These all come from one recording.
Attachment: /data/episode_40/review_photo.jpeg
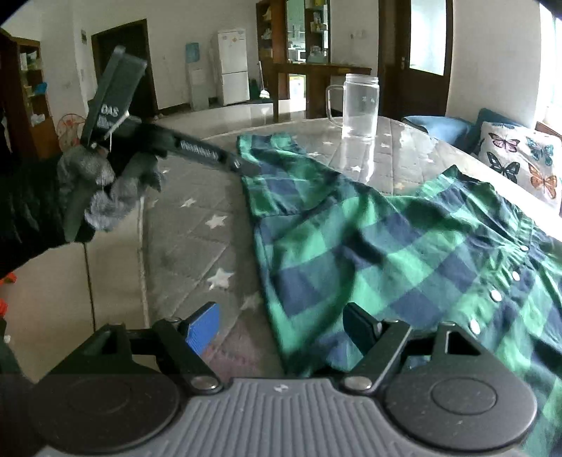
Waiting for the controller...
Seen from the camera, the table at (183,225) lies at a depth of 30 centimetres.
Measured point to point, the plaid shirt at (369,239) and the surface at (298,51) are 497 centimetres apart.
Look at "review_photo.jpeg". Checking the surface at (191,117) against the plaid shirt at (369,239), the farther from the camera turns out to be the surface at (191,117).
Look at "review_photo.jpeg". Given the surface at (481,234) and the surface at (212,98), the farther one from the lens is the surface at (212,98).
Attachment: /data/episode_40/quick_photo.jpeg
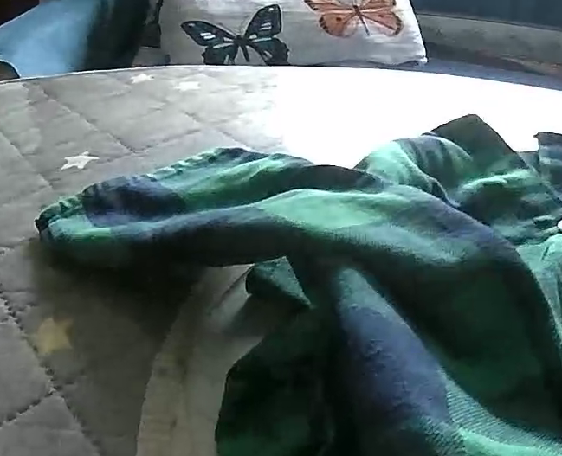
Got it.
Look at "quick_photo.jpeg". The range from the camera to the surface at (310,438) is 18 centimetres.
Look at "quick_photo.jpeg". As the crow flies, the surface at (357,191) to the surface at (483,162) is 14 centimetres.
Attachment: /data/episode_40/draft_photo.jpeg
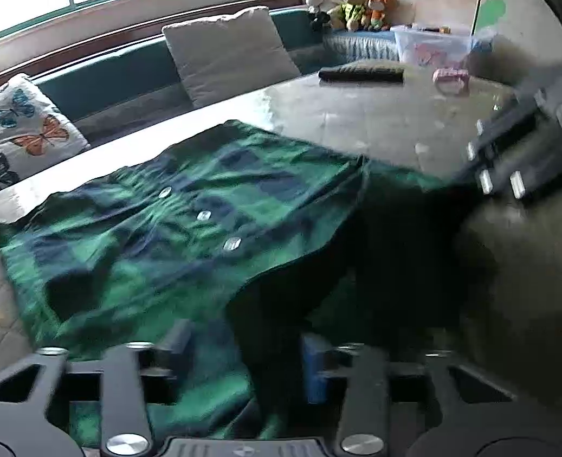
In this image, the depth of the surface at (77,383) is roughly 8 centimetres.
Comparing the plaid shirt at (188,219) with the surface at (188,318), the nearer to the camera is the surface at (188,318).
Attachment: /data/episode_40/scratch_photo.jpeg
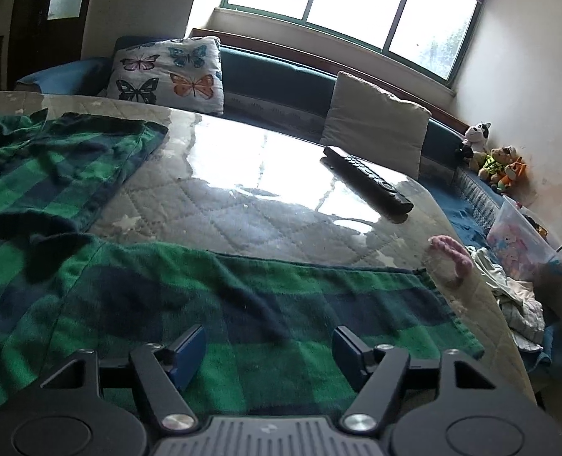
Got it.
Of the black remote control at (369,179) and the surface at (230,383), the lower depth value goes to the surface at (230,383).
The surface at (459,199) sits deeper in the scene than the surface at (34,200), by 137 centimetres.
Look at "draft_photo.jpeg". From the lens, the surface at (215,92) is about 183 centimetres away.
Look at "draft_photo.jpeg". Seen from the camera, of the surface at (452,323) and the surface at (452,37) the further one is the surface at (452,37).
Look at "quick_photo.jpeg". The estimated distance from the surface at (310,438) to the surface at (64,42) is 144 centimetres.
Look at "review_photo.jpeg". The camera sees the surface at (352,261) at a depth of 23 centimetres.
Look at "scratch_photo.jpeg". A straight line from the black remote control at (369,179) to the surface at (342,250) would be 17 centimetres long.
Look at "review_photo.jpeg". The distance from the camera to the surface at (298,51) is 379 centimetres.
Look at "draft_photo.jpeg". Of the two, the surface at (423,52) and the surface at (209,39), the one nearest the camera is the surface at (423,52).
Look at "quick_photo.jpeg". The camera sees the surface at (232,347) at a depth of 23 centimetres.
